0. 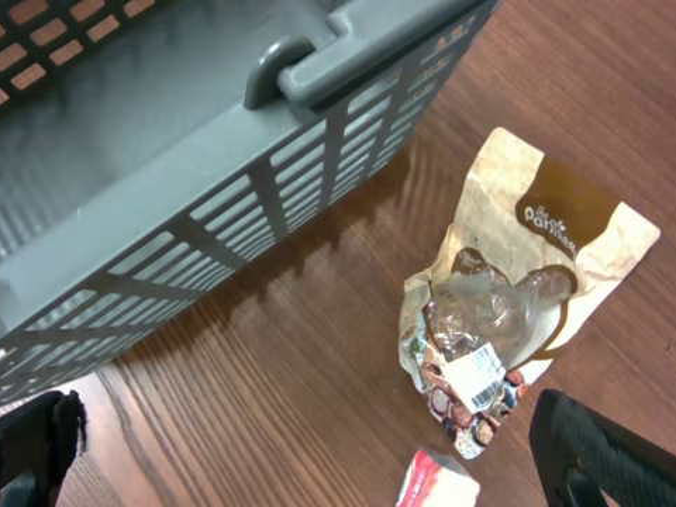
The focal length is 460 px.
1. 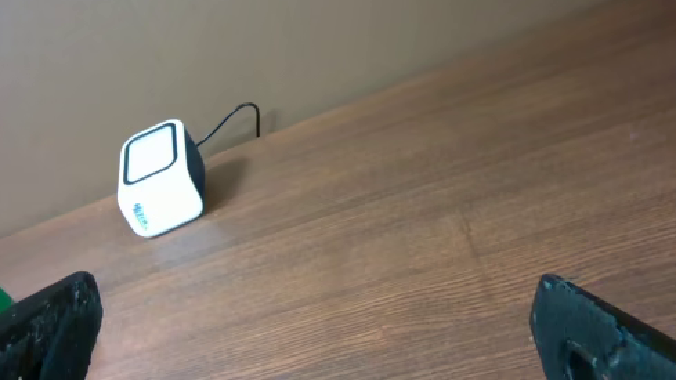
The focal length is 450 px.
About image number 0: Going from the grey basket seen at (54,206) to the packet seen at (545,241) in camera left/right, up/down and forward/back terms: 383 mm right, 30 mm down and 39 mm back.
